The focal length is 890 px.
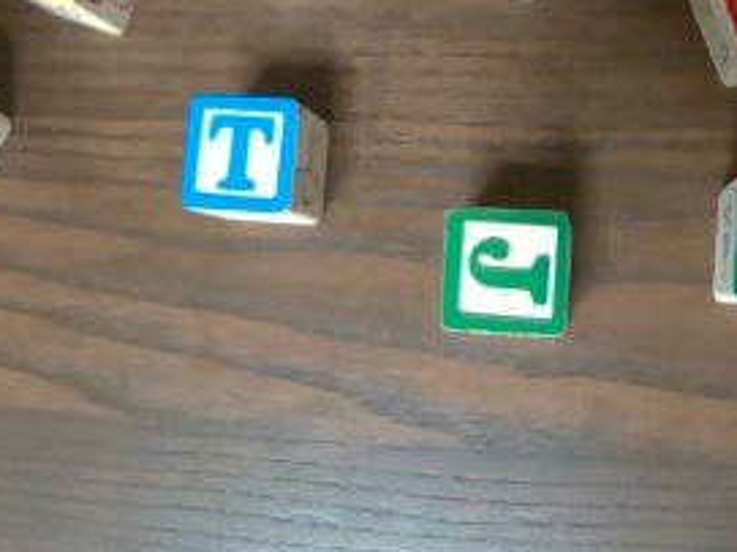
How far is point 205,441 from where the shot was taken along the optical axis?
261mm

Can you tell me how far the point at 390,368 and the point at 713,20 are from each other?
12.4cm

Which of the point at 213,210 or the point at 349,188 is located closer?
the point at 213,210

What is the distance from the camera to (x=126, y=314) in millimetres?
268

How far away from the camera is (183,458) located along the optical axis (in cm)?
26.2

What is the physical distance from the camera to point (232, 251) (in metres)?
0.261

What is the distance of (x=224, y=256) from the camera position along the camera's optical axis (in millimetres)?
262

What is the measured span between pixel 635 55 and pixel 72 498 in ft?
0.686

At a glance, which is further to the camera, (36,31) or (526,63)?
(36,31)

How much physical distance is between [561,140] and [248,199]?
86 millimetres

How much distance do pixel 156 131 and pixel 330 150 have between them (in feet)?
0.181

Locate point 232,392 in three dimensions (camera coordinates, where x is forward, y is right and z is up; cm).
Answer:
(26.0, -4.0, -3.4)

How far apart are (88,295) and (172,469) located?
0.193 ft

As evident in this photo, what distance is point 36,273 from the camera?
0.276m

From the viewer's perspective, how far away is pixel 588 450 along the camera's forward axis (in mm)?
236

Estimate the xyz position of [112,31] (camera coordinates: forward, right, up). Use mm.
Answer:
(267, -77, 74)

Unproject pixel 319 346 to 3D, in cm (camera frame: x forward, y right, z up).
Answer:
(25.4, -1.4, -2.0)

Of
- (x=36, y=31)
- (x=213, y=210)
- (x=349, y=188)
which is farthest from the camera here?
(x=36, y=31)

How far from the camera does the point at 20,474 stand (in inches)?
10.82

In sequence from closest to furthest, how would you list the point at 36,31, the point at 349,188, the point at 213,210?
1. the point at 213,210
2. the point at 349,188
3. the point at 36,31

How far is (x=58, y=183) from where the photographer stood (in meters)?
0.275

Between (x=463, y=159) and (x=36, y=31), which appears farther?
(x=36, y=31)

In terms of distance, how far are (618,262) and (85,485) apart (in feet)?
0.558
